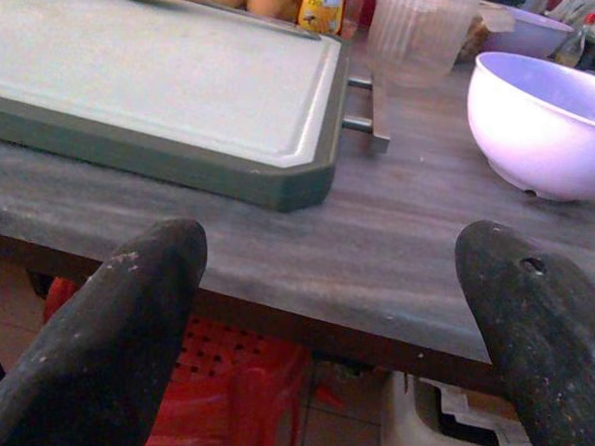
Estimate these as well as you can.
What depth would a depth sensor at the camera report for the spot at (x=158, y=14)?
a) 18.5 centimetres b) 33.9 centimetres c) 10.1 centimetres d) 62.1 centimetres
b
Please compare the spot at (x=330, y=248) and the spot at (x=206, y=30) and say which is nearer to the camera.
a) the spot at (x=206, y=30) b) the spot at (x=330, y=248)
b
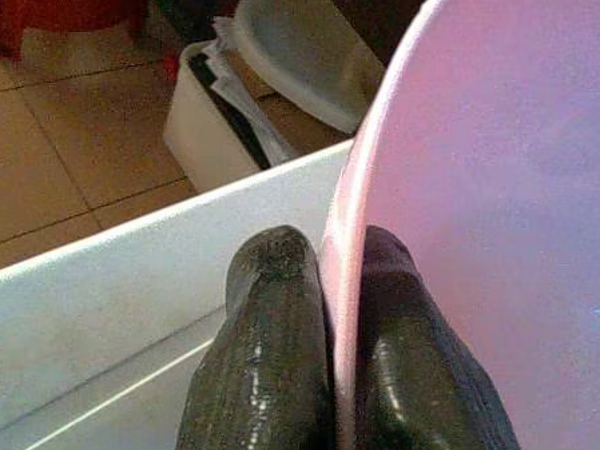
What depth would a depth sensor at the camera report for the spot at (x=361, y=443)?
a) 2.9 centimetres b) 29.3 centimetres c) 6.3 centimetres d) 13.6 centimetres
c
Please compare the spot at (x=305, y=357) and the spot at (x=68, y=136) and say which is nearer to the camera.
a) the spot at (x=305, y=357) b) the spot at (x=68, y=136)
a
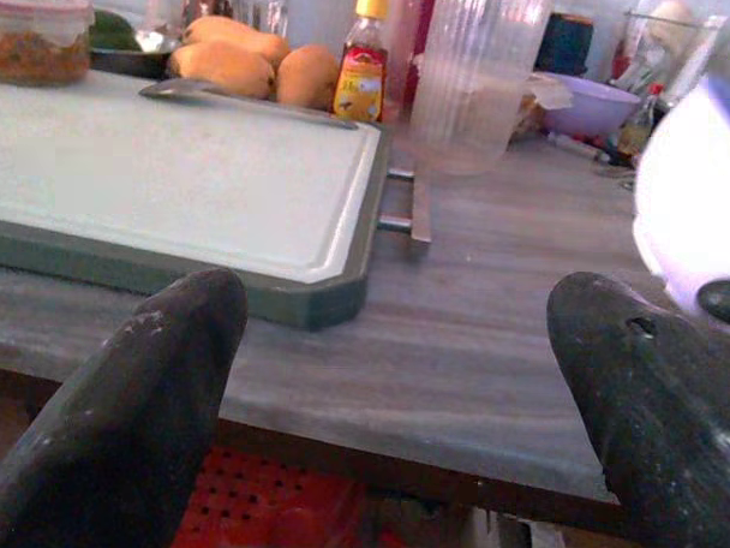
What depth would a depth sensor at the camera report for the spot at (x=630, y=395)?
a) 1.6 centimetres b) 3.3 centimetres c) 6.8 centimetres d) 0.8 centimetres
c
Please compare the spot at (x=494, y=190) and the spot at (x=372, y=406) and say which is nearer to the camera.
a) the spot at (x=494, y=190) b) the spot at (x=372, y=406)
b
